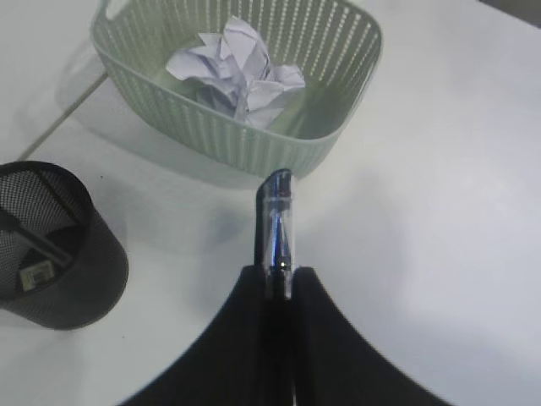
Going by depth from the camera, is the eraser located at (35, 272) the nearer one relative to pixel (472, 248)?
Yes
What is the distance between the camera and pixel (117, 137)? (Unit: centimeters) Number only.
37.2
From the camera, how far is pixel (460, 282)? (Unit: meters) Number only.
0.349
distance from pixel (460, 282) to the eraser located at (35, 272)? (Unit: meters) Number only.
0.331
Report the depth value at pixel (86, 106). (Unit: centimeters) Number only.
38.2
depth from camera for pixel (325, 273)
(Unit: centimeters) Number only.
33.9
